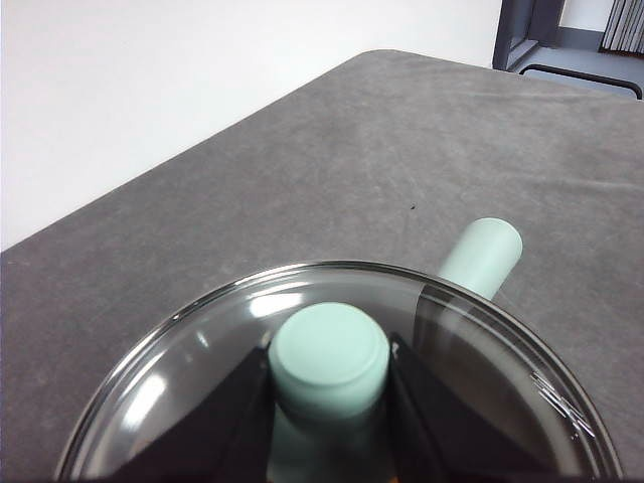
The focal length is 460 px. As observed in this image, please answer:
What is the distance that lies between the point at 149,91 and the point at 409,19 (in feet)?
1.832

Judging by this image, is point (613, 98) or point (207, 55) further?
point (613, 98)

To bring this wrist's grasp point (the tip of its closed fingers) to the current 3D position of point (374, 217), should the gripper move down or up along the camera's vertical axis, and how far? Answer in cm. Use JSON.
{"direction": "up", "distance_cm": 5.3}

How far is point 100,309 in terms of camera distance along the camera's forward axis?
37.4 cm

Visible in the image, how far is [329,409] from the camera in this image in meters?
0.103

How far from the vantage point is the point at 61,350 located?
1.133 ft

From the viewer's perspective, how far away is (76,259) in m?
0.422

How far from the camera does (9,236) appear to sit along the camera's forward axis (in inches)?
17.26

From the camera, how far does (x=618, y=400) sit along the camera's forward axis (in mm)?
296

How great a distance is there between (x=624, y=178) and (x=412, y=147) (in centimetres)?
22.3

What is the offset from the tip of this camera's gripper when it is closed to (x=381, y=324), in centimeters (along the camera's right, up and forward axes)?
(2.1, -0.5, 6.9)

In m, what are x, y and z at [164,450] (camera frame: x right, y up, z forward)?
(-0.027, -0.034, 0.074)

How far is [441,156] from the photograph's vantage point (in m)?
0.525

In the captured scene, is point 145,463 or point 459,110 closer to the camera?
point 145,463

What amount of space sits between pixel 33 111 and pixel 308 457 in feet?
1.425

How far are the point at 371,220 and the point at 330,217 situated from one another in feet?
0.134

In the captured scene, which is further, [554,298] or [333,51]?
[333,51]

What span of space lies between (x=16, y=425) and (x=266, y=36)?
50.5 centimetres

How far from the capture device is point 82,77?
0.436 m

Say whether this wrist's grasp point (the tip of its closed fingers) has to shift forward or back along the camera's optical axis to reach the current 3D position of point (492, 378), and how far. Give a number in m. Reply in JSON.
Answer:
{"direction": "forward", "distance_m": 0.041}

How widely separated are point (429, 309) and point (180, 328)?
99mm

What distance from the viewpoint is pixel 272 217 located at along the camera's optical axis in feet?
1.491

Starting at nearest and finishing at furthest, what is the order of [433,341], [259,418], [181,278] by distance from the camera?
[259,418] → [433,341] → [181,278]

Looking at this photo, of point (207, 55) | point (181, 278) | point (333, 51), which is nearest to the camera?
point (181, 278)

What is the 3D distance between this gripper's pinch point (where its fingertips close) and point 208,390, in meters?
0.069

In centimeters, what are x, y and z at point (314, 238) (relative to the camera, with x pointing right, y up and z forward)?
(-1.4, 0.3, 42.8)

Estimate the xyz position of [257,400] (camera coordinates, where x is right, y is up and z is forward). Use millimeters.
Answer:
(-14, -31, 89)
